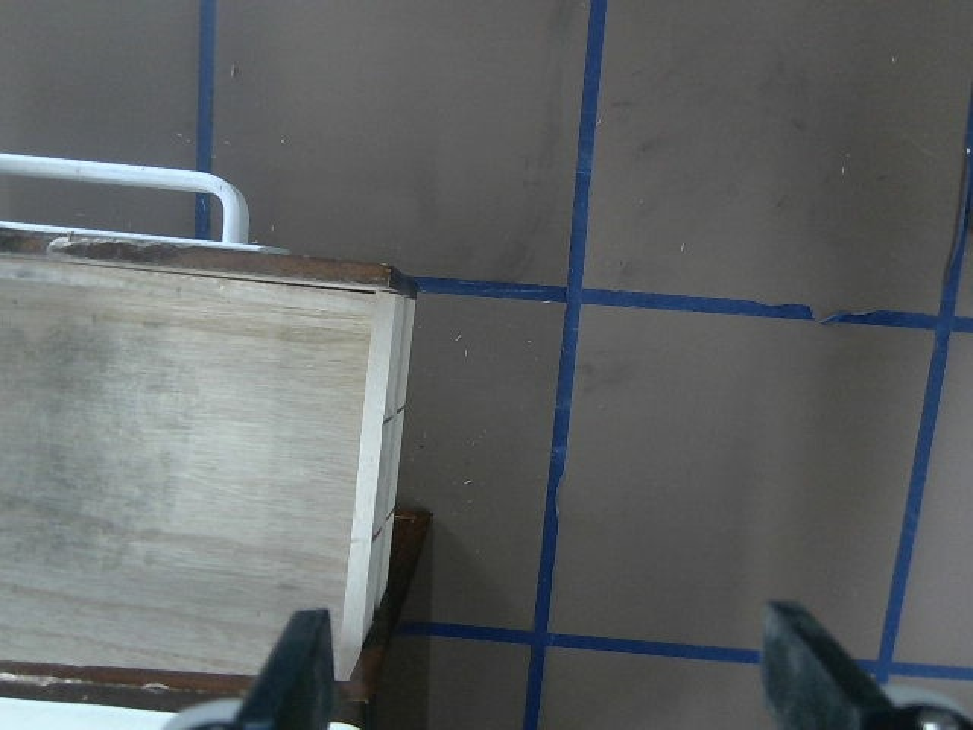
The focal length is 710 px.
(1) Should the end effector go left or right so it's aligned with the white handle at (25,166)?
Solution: Horizontally, the white handle at (25,166) is offset from the gripper to the left.
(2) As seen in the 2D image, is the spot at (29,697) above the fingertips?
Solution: No.
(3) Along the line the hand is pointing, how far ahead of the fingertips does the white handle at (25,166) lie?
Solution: In the pointing direction, the distance still to close between the jaws and the white handle at (25,166) is 18 centimetres.
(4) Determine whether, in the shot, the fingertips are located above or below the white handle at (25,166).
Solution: The fingertips appear below the white handle at (25,166) in the shot.
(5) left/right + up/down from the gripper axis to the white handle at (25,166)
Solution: The sideways and vertical offset from the gripper's axis to the white handle at (25,166) is 23 centimetres left and 13 centimetres up.
